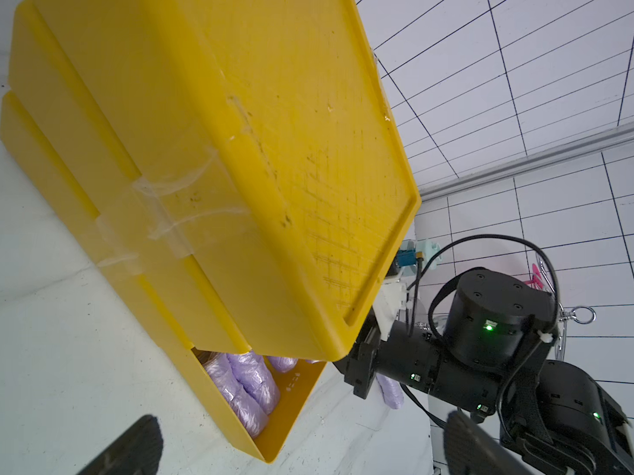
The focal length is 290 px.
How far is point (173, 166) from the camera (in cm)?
12.5
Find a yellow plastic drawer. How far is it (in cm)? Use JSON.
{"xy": [259, 185], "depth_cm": 11.6}
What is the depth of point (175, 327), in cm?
23.6
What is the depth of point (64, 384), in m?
0.234
